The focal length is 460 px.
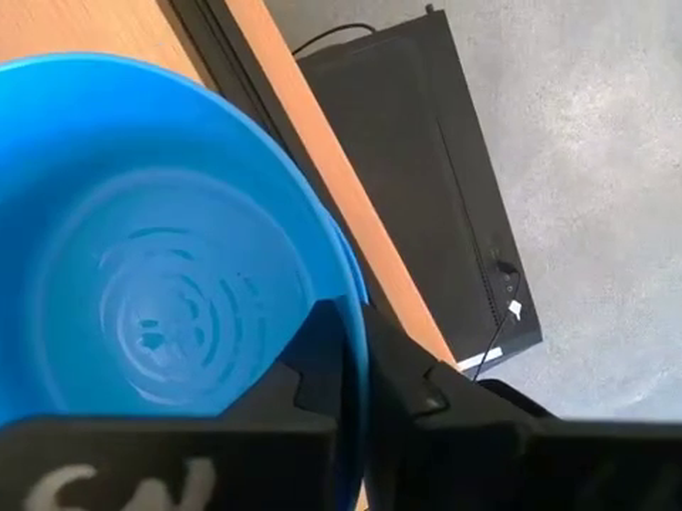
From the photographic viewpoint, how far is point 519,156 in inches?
48.52

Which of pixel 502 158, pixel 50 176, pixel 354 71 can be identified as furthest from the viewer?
pixel 502 158

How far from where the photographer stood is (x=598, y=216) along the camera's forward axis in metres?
1.287

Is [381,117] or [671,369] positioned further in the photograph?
[671,369]

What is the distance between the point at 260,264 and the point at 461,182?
1.771 ft

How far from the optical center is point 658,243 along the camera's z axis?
1.328 m

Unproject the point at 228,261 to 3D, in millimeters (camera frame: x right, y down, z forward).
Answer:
(-33, 2, 135)

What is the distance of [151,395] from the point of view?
5.42 inches

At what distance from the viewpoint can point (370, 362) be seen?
80mm

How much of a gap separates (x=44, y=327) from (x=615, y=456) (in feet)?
0.474

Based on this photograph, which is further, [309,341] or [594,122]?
[594,122]

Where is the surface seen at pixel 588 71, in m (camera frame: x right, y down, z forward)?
(0.642, -0.480, 1.271)

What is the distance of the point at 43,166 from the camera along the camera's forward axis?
0.378 ft

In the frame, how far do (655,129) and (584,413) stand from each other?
783 millimetres

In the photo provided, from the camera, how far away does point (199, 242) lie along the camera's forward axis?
5.28 inches

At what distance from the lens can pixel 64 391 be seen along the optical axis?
0.132 m

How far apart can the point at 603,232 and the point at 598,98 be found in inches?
13.78

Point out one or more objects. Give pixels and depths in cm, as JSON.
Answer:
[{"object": "light blue bowl", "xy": [97, 297], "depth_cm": 13.4}]
